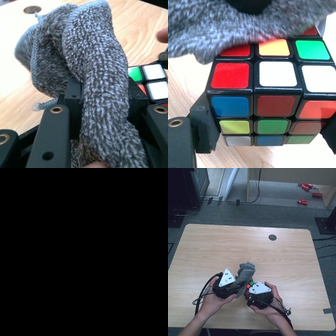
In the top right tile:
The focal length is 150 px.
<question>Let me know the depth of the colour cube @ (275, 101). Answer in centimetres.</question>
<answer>6.5 cm</answer>
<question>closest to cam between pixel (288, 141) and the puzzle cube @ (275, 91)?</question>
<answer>The puzzle cube @ (275, 91)</answer>
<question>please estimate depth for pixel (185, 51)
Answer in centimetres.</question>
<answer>7.9 cm</answer>
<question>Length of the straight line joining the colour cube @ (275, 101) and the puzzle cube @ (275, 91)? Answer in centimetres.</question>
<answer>0.6 cm</answer>
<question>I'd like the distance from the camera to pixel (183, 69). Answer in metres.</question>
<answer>0.177 m</answer>
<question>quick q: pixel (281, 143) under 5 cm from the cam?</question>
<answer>No</answer>
